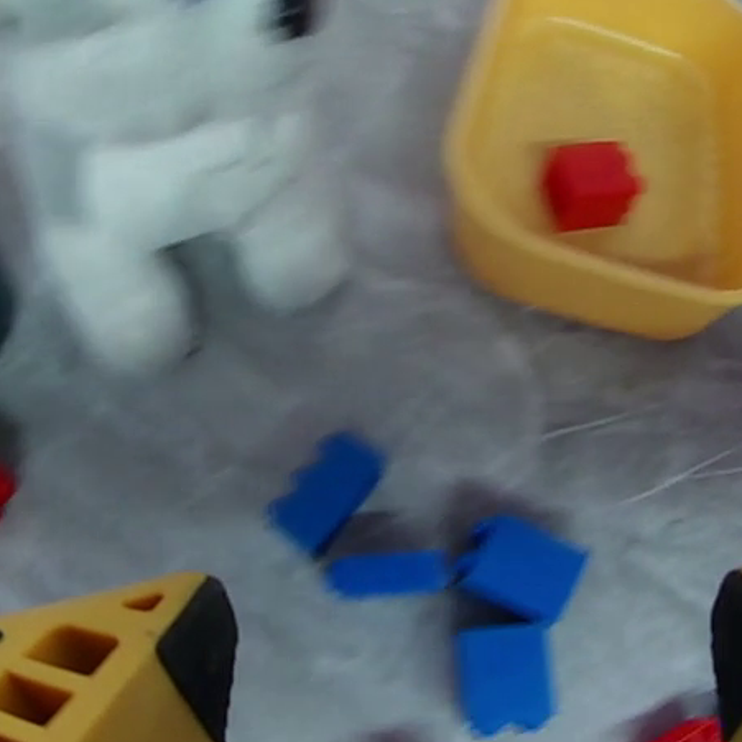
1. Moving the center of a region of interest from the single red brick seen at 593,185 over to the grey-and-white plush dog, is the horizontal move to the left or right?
left
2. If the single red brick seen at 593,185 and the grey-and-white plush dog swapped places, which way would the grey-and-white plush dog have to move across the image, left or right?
right
